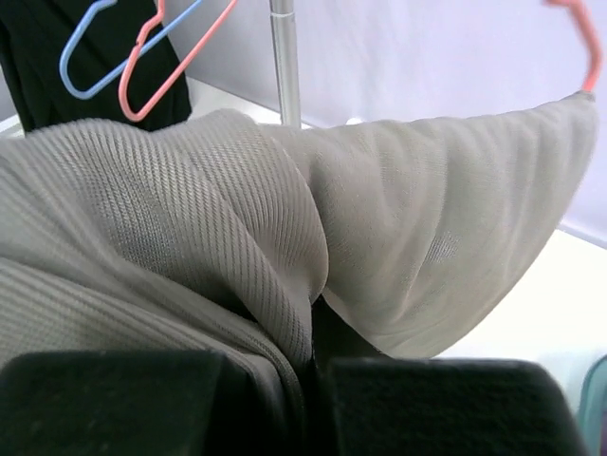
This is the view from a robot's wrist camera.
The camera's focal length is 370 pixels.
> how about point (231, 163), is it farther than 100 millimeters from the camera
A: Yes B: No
B
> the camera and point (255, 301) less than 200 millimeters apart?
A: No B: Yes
B
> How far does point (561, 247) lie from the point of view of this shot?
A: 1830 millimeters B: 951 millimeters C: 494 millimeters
C
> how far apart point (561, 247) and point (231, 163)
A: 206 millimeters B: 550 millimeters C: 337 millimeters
B
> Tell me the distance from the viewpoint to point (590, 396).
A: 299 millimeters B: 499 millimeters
A
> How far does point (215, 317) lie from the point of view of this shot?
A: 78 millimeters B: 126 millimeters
A
